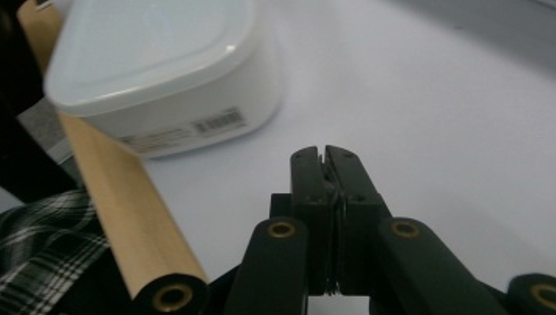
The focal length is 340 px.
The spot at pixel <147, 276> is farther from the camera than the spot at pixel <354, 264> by 10.9 centimetres.
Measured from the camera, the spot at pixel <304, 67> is 21.7 centimetres away.
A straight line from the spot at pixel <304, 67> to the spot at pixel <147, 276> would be 15.3 centimetres long.
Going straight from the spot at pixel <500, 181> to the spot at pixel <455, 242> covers 3.6 centimetres.
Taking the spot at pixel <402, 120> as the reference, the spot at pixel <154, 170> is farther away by 3.0 centimetres.
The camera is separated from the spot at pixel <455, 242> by 14.4 centimetres.
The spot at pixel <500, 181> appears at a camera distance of 15.0 centimetres.
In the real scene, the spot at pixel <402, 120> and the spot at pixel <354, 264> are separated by 12.3 centimetres, point to point.
